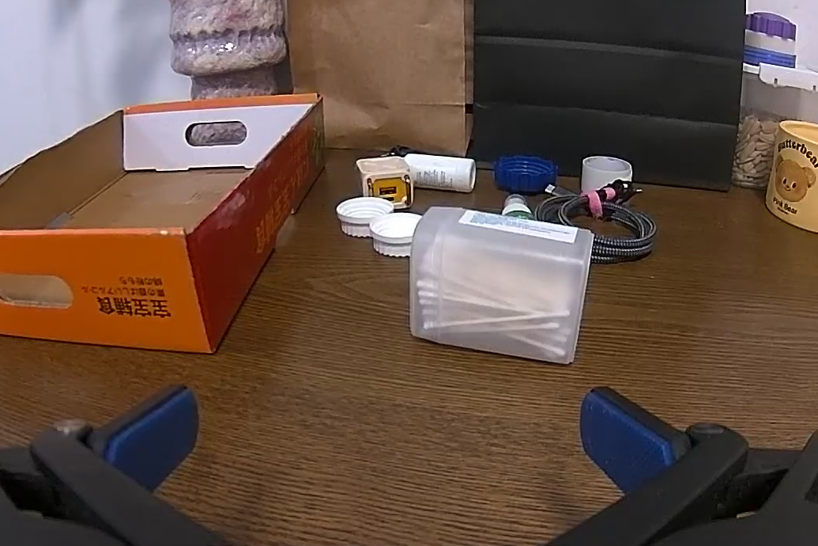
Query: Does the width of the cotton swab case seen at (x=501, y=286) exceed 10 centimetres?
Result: no
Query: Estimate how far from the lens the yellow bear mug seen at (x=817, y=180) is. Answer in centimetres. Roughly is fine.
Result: I'd estimate 39 centimetres.
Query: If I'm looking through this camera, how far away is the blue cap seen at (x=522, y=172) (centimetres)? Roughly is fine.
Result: That's 51 centimetres.
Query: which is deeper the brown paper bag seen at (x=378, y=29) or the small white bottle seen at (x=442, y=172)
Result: I'd go with the brown paper bag.
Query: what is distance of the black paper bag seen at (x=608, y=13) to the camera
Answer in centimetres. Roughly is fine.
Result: Estimated at 47 centimetres.
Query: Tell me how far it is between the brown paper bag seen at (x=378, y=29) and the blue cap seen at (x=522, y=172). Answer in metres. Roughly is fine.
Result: Roughly 0.22 metres.
